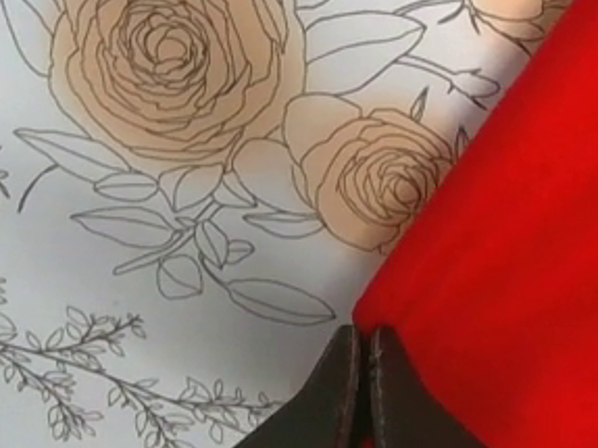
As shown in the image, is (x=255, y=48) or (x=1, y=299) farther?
(x=1, y=299)

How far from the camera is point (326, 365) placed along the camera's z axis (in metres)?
0.123

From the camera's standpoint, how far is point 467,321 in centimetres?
14.7

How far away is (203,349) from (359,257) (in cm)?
3.6

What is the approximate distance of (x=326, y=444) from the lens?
0.298 ft

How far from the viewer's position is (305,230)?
0.482ft

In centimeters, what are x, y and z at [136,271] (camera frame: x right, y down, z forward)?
(-2.9, 0.9, 15.4)

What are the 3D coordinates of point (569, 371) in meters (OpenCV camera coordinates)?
(0.051, 0.028, 0.149)

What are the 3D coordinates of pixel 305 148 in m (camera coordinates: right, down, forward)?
(0.001, -0.013, 0.140)

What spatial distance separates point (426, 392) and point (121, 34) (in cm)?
7.4

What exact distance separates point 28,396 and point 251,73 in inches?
3.23

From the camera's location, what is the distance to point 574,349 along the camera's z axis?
0.147 metres

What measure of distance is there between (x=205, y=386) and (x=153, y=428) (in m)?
0.016

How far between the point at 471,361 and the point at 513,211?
0.103ft

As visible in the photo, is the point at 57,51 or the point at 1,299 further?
the point at 1,299

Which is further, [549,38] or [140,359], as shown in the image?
[140,359]

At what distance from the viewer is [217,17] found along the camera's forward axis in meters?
0.132

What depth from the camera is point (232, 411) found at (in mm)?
166

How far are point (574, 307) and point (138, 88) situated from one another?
8.5 centimetres

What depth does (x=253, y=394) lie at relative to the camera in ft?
0.536

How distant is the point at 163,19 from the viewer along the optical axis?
133mm
